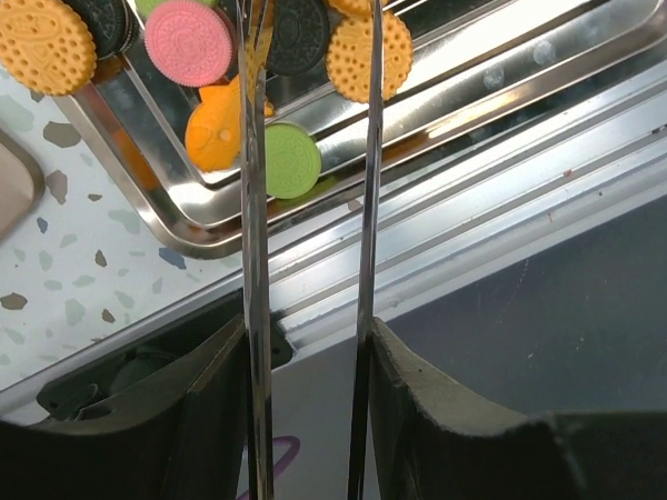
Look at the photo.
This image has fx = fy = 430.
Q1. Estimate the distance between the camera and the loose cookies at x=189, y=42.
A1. about 0.225 m

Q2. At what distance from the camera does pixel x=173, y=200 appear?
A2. about 0.280 m

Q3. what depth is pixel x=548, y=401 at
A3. about 0.374 m

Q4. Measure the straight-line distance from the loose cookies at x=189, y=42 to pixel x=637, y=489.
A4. about 0.251 m

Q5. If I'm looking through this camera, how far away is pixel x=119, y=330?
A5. about 0.325 m

